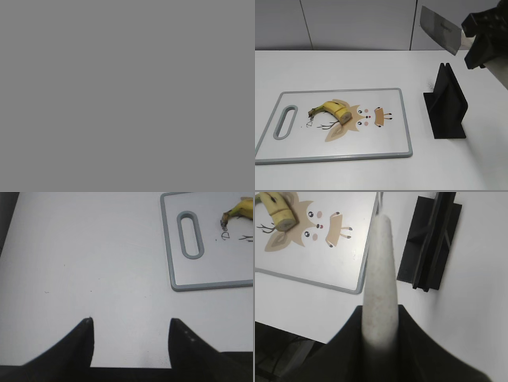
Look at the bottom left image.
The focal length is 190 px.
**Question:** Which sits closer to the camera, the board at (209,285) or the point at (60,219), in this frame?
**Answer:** the board at (209,285)

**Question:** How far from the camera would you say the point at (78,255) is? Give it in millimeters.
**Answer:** 409 mm

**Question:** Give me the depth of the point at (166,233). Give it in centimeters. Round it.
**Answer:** 39 cm

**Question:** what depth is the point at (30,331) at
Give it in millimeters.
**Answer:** 359 mm

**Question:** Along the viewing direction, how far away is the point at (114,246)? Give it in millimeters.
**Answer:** 404 mm

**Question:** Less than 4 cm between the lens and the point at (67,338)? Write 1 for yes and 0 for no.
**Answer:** 0

